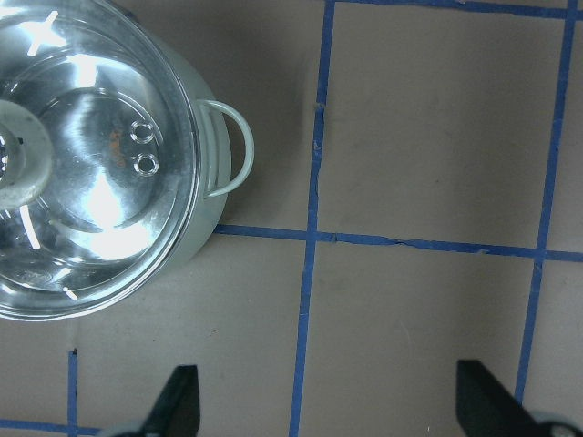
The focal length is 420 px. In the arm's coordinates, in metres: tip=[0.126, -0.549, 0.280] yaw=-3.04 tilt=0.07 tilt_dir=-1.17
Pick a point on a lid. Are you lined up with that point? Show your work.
Lid: pixel (100, 145)
Where the gripper would land: (311, 262)
Error right in the image ≈ -0.177 m
Error up in the image ≈ 0.116 m
Image right, in the arm's axes = (cos(yaw), sin(yaw)) = (cos(-3.04), sin(-3.04)) = (-0.995, -0.101)
Image up, in the arm's axes = (-sin(yaw), cos(yaw)) = (0.101, -0.995)
Move = error right × image right + error up × image up = -0.177 × (-0.995, -0.101) + 0.116 × (0.101, -0.995) = (0.188, -0.098) m
New position = tip + move = (0.126, -0.549) + (0.188, -0.098) = (0.314, -0.647) m
Distance to move = √(0.188² + (-0.098)²) = 0.212 m
Lined up (within 0.02 m)? 0.212 ≥ 0.02, so no
